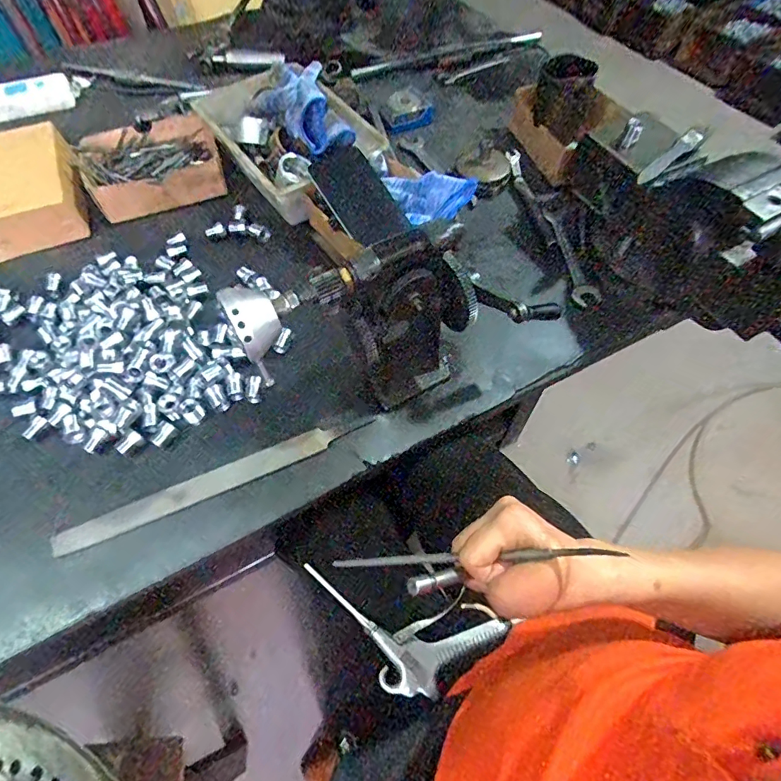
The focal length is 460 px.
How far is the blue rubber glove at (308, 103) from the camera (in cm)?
62.3
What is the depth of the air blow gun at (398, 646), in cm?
43.5
